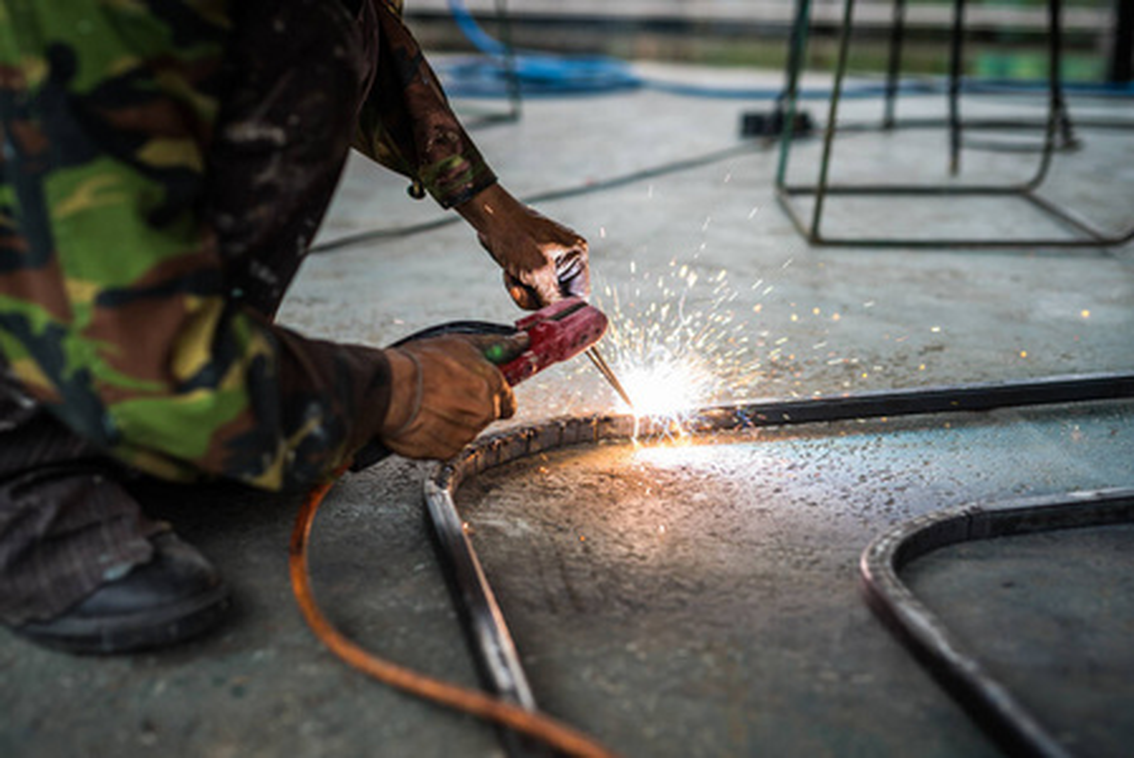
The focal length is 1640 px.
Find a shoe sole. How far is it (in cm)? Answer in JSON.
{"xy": [135, 627], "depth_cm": 129.9}
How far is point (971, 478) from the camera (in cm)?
163.9
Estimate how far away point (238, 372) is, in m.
1.238
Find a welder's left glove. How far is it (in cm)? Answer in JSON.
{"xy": [529, 248], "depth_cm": 164.5}
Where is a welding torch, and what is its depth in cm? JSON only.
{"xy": [536, 357], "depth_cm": 148.0}
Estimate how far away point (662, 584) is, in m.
1.422
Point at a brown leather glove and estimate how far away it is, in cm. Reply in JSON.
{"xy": [445, 392], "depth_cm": 138.3}
